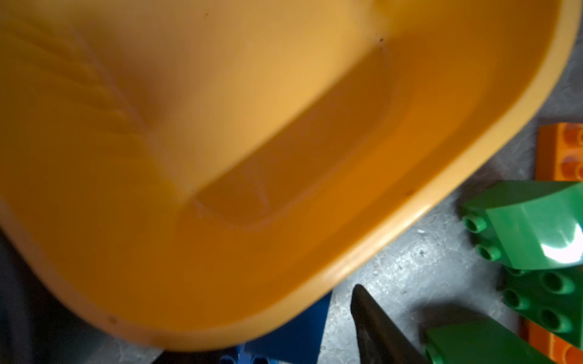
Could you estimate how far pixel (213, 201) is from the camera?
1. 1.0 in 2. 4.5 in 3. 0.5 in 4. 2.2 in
2

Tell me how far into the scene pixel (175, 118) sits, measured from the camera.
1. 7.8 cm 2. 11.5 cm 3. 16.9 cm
2

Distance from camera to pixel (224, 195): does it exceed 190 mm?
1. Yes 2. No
2

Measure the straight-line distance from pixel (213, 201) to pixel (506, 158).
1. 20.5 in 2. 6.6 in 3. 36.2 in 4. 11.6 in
2

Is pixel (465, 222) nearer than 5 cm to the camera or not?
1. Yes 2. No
2

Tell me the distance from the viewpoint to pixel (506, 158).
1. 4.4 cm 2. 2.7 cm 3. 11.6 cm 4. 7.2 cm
3

